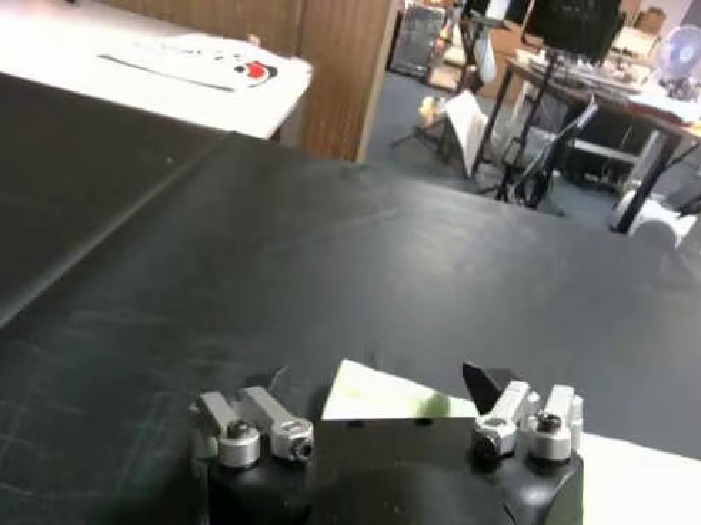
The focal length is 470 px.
**Could you estimate how far pixel (690,263) is from the camera?
1: 1046 mm 2: 497 mm 3: 237 mm**
2

**The shirt at (389,400) vs pixel (483,300): is the first one nearer the camera?
1: Yes 2: No**
1

**How far from the camera would you say pixel (180,251) is?
1: 712 mm 2: 1082 mm 3: 308 mm 4: 468 mm**
3

**Does the gap between the lens and pixel (297,360) exceed 500 mm?
1: Yes 2: No**
2

**What distance is pixel (137,413) from the camera at?
1: 383 mm 2: 201 mm**
2

**Check whether the distance from the camera to pixel (112,176) exceeds 700 mm.
1: Yes 2: No**
2

**Pixel (421,243) closer than 900 mm to the lens?
1: No 2: Yes**
2

